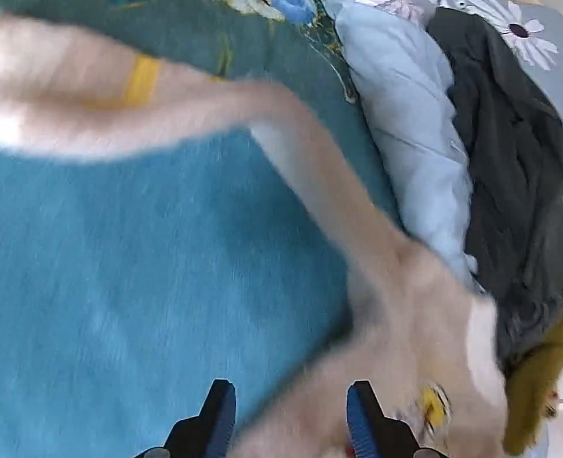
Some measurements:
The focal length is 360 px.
**Which is more close to camera, the point at (403,79) or the dark grey garment at (513,165)?**
The point at (403,79).

**Say the depth of the olive knit at (554,351).**
402 mm.

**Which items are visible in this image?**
The image shows a beige-pink garment, a teal cloth surface, pale blue, dark grey and mustard-coloured fabrics, some floral print, and two dark gripper fingers.

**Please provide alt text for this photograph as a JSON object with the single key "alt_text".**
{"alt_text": "Blurred view from above of a beige-pink garment and other folded fabrics on a teal surface, with two dark gripper fingers at the bottom edge."}

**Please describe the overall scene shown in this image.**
A soft beige-pink garment is spread across a teal cloth surface, with part of it extending toward the upper left. Pale blue, dark grey and mustard-coloured fabrics lie along the right side, and some floral print is visible near the top. Two dark gripper fingers appear at the bottom, and much of the image is blurred.

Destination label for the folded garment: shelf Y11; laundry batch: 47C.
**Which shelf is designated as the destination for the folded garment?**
The folded garment is designated for shelf Y11.

